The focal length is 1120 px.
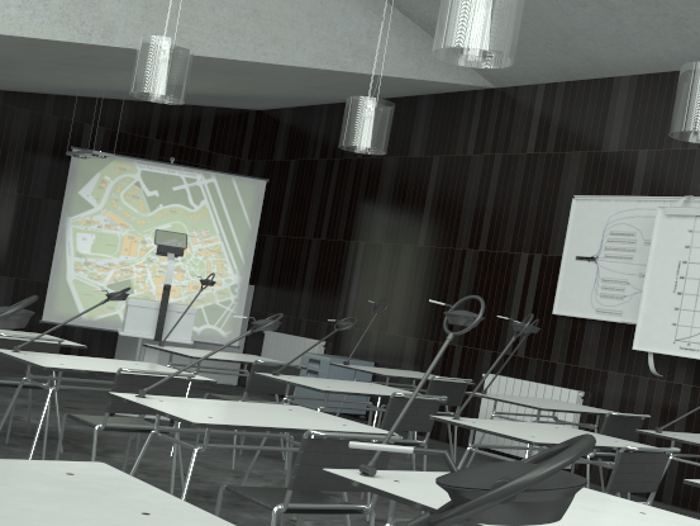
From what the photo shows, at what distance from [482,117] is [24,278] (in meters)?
5.13

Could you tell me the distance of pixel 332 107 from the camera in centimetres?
1232

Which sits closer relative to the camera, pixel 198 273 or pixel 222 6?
pixel 222 6

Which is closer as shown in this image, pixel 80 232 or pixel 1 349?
pixel 1 349

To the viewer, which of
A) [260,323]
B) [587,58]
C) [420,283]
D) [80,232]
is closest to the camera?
[260,323]

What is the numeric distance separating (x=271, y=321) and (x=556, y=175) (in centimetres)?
560

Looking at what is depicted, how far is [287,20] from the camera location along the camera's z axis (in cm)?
893

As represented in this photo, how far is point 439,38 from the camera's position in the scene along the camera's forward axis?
190 inches

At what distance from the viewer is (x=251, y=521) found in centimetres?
545

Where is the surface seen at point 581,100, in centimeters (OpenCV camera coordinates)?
(194, -136, 943)

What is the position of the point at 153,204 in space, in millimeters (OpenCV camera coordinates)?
(-2022, -598, 11615)

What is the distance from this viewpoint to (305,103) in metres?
12.4

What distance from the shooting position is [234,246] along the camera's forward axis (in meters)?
11.8

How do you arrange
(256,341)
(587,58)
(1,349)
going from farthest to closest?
(256,341) → (587,58) → (1,349)

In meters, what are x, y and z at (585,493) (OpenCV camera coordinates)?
(0.71, 0.70, 3.38)

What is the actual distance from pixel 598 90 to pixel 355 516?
480 centimetres

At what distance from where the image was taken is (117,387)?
500 centimetres

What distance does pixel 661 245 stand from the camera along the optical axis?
27.0 ft

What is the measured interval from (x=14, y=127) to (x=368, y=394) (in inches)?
278

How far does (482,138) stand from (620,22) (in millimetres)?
2207

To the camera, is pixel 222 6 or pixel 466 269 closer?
pixel 222 6

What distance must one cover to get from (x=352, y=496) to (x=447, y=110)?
16.9ft

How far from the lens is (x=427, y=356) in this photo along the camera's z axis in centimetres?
1040
